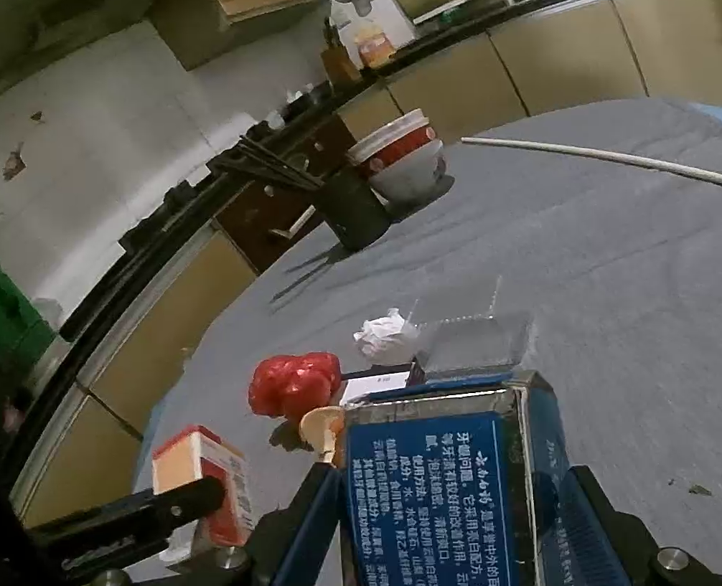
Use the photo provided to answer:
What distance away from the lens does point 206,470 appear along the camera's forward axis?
229 mm

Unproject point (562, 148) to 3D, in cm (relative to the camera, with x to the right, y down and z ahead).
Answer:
(23.5, -18.3, 47.7)

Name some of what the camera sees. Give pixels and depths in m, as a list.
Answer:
- blue box (450, 516): 0.094 m
- red bag (292, 384): 0.317 m

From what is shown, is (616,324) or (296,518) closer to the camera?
(296,518)

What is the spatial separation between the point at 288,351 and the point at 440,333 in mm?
205

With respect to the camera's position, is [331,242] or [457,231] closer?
[457,231]

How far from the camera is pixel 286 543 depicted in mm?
79

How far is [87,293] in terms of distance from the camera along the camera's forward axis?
1.153m

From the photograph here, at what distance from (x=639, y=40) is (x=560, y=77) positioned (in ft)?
1.016

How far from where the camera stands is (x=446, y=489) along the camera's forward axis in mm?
97

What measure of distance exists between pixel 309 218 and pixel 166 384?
521 millimetres

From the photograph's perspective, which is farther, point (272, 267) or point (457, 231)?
point (272, 267)

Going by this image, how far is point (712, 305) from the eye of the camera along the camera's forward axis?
20.0 centimetres

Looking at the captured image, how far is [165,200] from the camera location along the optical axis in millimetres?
1043

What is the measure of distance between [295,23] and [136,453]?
2112mm

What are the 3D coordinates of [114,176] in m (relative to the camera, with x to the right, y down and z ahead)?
(-0.832, -0.404, 1.273)

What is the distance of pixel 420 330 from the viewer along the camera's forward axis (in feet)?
1.186

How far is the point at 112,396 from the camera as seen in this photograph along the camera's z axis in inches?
25.44
